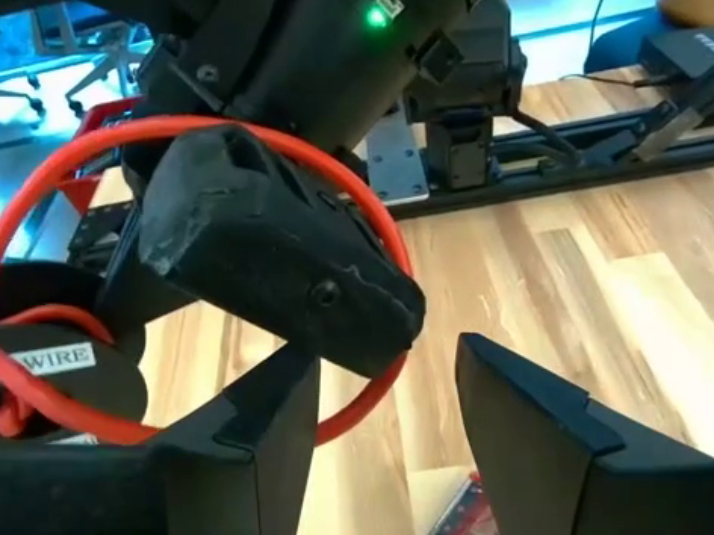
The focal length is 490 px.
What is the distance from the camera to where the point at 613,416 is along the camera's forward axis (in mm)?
68

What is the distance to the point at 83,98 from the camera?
2.541 metres

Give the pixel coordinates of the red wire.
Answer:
(354, 405)

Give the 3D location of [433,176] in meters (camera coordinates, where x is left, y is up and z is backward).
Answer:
(-0.068, 0.081, -0.440)

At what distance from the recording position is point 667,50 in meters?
0.491

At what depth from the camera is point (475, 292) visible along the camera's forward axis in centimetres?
38.0

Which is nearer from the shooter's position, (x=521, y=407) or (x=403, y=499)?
(x=521, y=407)

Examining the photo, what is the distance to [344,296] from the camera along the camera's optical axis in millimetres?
83

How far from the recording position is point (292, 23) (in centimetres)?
12.6

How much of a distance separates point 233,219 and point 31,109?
129.73 inches

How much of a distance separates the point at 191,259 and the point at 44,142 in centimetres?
288.0

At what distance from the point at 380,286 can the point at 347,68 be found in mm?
72

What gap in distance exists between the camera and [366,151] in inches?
18.98

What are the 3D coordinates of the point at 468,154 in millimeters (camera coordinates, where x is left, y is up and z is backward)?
(-91, 93, -407)

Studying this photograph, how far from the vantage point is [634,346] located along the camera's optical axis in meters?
0.330

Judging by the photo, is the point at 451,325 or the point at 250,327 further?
the point at 250,327

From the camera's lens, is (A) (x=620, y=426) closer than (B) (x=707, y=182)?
Yes
